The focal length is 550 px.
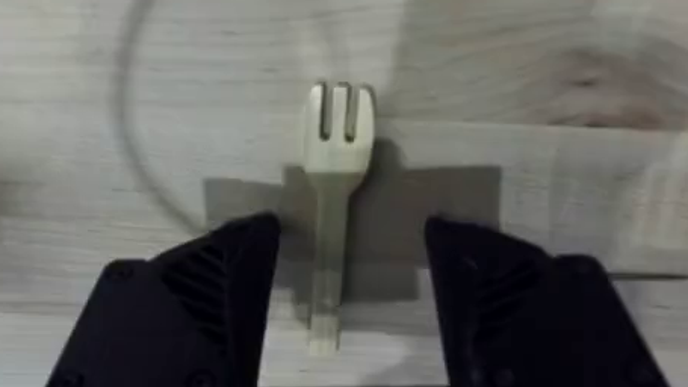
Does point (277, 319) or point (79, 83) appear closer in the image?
point (79, 83)

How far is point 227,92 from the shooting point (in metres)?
0.191

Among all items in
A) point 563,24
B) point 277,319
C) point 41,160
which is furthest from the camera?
point 277,319

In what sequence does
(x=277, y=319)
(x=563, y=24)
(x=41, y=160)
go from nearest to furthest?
1. (x=563, y=24)
2. (x=41, y=160)
3. (x=277, y=319)

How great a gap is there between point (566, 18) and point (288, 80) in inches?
3.65

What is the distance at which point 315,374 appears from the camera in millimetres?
237

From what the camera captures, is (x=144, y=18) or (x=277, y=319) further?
(x=277, y=319)

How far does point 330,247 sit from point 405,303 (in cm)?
4.0

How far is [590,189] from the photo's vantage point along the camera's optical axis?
0.652ft

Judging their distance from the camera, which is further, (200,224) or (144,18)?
(200,224)

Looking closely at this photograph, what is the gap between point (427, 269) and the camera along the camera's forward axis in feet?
0.704

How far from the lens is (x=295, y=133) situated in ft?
0.643

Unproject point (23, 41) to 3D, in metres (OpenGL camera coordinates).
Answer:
(-0.108, 0.051, -0.188)

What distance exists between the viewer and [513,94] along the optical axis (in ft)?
0.613

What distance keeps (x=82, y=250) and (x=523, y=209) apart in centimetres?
17.1

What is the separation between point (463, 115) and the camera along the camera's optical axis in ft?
0.625

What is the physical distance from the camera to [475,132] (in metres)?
0.193

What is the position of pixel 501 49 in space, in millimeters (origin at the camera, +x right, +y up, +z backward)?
(52, 47, -181)

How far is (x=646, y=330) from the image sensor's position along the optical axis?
22.0 centimetres

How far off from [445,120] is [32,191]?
155 millimetres

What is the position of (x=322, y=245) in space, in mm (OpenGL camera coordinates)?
(-8, -20, -208)

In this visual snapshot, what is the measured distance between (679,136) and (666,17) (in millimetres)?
41
